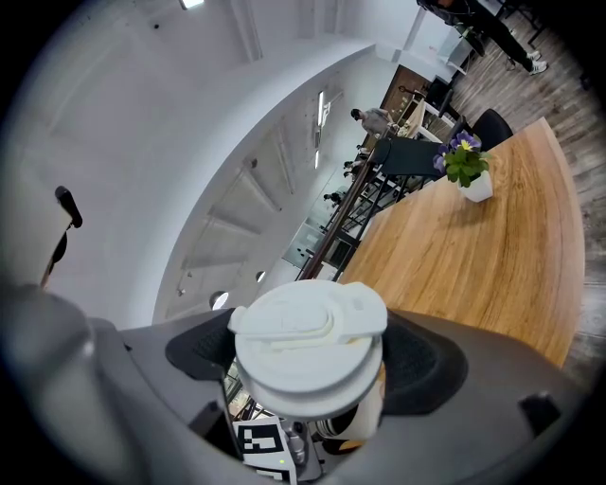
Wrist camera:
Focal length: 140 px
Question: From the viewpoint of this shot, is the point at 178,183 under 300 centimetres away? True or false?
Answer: true

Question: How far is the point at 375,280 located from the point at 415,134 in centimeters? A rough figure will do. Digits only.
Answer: 164

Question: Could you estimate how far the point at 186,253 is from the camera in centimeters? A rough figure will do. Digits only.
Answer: 127

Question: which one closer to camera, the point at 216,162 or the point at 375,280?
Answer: point at 375,280

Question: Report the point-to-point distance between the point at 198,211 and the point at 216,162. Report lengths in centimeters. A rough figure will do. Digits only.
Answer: 50

